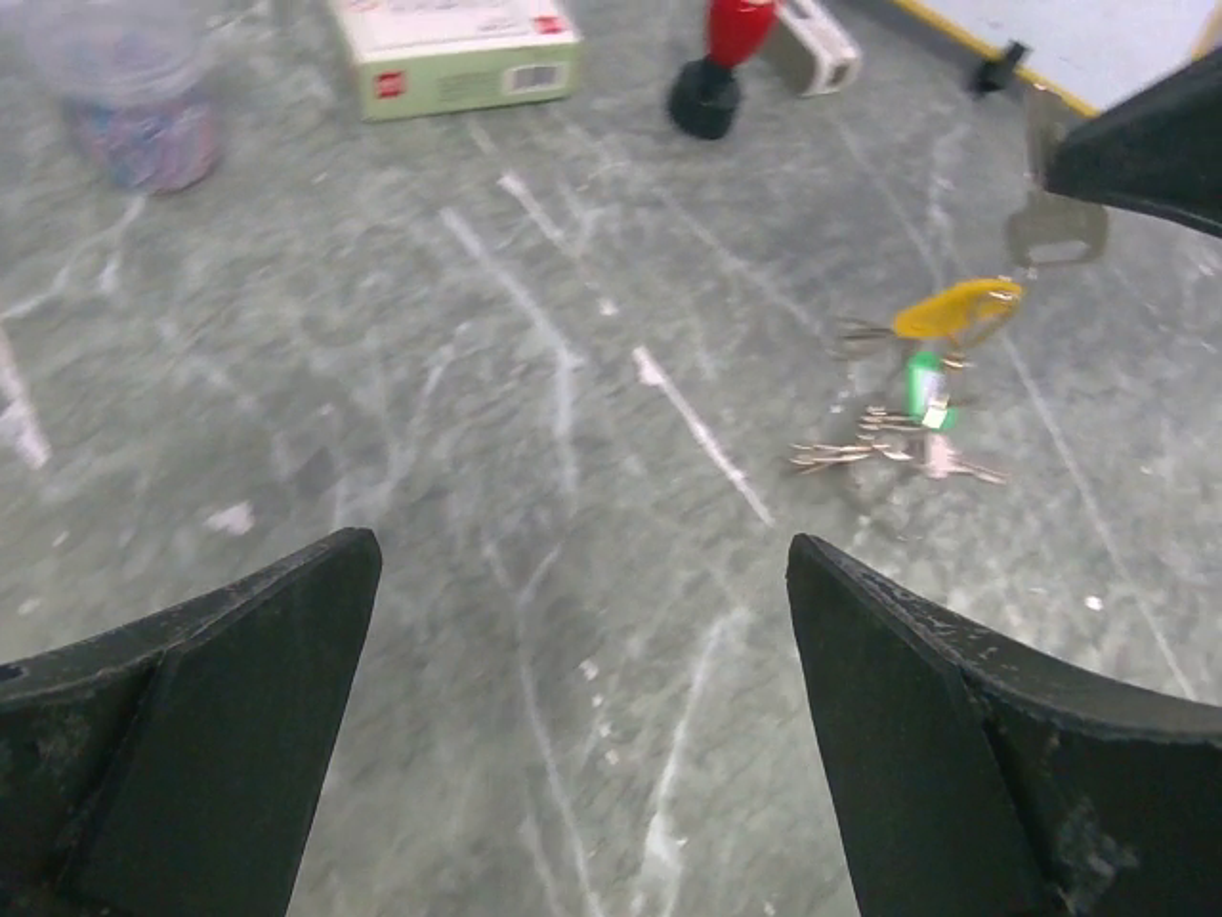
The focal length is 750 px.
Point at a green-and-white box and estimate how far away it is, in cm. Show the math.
Location: (422, 56)
Opposite edges: (350, 60), (577, 60)
Span in pixels = 577 - 350 = 227 px
Physical span ~ 11.3 cm
Depth = focal length * physical span / span in pixels = 750 * 11.3 / 227 = 37.3 cm
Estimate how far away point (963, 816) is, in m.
0.085
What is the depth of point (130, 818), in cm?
7.7
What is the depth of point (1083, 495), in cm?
36.7
